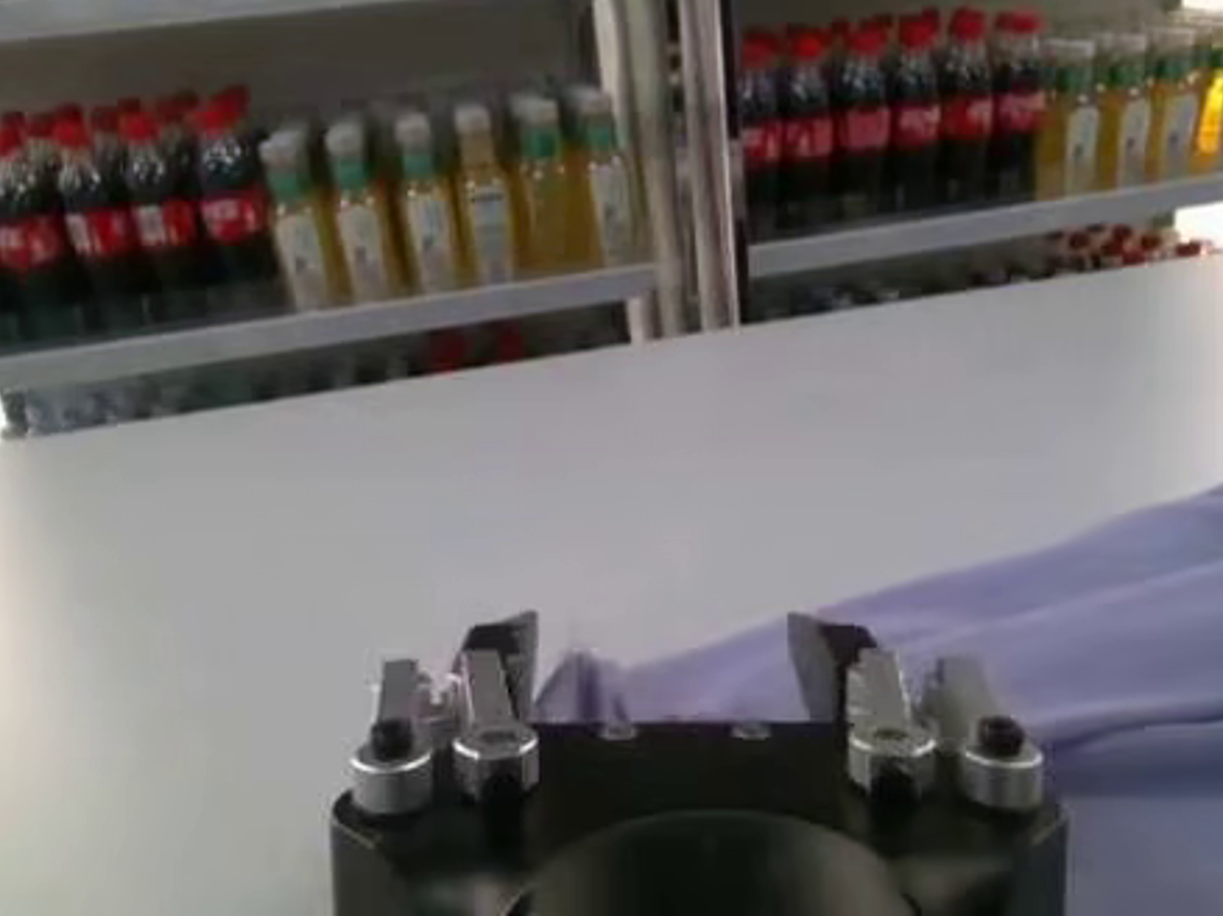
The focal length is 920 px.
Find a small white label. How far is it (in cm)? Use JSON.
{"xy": [358, 222], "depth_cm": 104.4}
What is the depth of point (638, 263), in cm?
110.6
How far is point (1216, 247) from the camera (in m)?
1.532
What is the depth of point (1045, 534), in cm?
33.9
